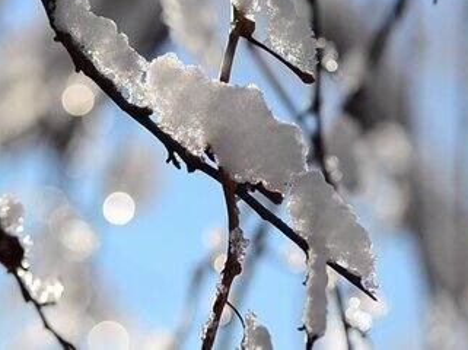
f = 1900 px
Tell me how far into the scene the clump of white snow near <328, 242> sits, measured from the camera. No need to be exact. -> approximately 46 centimetres
